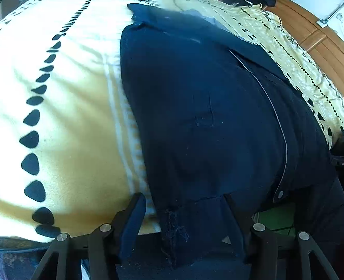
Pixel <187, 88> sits 7.7 inches from the camera.
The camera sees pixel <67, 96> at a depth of 6.0 inches.
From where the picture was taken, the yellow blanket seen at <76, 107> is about 5.9 inches away.
